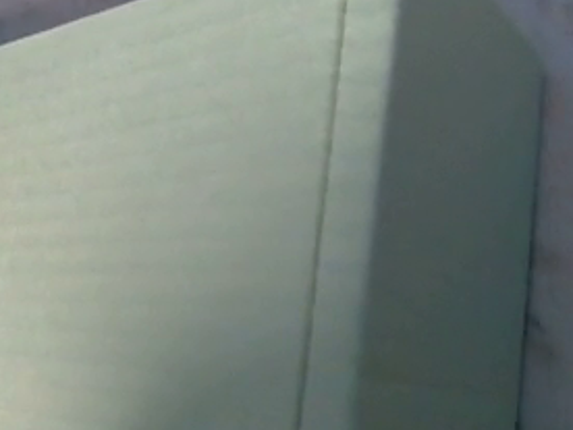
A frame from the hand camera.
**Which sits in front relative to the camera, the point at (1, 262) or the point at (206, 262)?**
the point at (206, 262)

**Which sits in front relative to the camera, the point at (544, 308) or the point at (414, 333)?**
the point at (414, 333)

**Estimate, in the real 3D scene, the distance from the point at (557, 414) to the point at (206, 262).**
about 4.8 cm

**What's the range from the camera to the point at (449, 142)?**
about 8.9 cm

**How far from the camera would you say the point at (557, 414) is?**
about 10.0 cm

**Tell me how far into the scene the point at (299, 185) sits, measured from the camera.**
about 8.3 cm

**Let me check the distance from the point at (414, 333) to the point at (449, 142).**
about 2.1 cm

